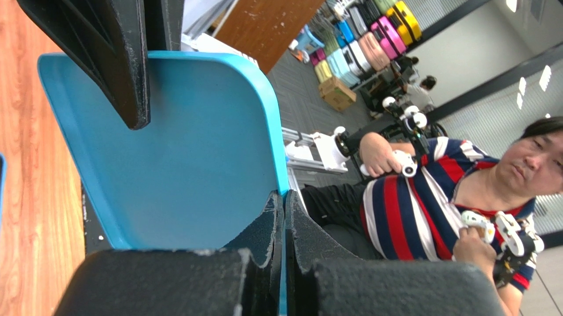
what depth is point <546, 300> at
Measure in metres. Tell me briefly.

In this image, the depth of point <546, 300> is roughly 2.435m.

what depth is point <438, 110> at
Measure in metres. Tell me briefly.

In this image, the depth of point <438, 110> is roughly 3.859m.

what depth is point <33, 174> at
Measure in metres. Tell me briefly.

In this image, the depth of point <33, 174> is roughly 0.400m.

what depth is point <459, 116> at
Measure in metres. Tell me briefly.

In this image, the depth of point <459, 116> is roughly 3.740m.

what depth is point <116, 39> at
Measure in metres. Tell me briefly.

In this image, the depth of point <116, 39> is roughly 0.121m.

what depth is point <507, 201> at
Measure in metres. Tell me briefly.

In this image, the depth of point <507, 201> is roughly 0.832m.

